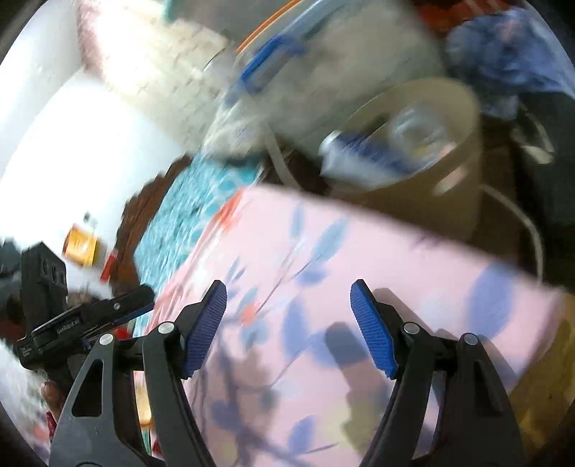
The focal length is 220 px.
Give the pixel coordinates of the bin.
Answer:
(431, 157)

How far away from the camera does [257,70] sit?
30.8 centimetres

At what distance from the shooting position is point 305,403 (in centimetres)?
10.7

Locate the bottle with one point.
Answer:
[417, 129]

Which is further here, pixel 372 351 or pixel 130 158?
pixel 130 158

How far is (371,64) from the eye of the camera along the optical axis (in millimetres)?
241

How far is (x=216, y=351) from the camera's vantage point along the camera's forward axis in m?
0.210

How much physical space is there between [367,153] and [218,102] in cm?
153.4

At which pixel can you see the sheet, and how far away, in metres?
(323, 287), 0.157 metres

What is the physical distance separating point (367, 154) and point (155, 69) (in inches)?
75.38

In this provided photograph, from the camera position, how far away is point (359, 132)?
317 millimetres

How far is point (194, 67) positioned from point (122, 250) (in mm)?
1867

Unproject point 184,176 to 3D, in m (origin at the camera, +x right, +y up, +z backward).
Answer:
(-1.049, 0.561, -2.069)

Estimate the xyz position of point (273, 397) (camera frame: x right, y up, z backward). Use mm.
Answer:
(-9, -119, -125)

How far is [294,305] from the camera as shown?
0.170 m

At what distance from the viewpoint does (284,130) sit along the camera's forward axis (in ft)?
1.618

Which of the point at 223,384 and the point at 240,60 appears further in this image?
the point at 240,60

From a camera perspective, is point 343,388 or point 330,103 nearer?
point 343,388

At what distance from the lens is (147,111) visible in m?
1.833

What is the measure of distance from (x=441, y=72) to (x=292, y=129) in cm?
34.7
